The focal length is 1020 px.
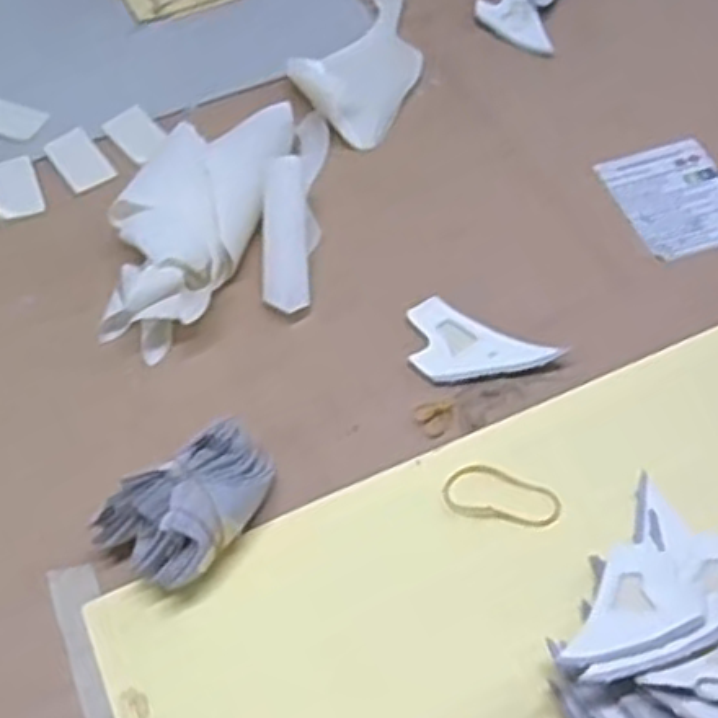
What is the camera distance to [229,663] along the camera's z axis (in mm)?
487

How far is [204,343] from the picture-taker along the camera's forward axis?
1.932 ft

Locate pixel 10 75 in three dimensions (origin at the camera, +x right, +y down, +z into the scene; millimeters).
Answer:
(-253, -206, 722)

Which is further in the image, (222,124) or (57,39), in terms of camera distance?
(57,39)

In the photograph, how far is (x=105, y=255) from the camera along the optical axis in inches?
24.88

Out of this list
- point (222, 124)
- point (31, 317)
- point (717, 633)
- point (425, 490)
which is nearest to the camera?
point (717, 633)

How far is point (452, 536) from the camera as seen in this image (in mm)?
519

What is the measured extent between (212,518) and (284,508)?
0.165 ft

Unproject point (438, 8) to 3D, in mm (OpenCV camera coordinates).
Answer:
(59, -263, 759)

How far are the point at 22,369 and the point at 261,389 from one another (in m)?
0.143

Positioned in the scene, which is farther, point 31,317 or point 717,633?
point 31,317

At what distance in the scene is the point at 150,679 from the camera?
0.483 metres

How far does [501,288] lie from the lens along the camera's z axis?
1.986ft

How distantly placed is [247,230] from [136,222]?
0.066 meters

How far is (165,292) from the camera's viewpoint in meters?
0.569

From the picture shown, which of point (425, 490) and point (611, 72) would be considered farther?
point (611, 72)

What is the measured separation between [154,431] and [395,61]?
0.319m

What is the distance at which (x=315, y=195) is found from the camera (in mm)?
656

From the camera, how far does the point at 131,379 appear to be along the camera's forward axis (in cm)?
57.8

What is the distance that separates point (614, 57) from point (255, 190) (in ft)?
1.003

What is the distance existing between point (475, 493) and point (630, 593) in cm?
9.1

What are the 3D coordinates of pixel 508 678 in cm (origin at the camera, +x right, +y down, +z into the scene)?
(6.9, 14.7, 47.8)

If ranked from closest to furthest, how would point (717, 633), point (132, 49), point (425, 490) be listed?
point (717, 633) < point (425, 490) < point (132, 49)
